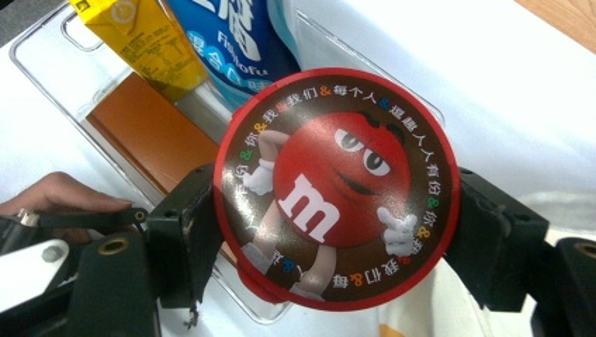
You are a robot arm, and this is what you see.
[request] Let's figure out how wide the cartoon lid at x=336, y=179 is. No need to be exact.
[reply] 6cm.
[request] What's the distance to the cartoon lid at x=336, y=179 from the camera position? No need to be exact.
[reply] 8cm.
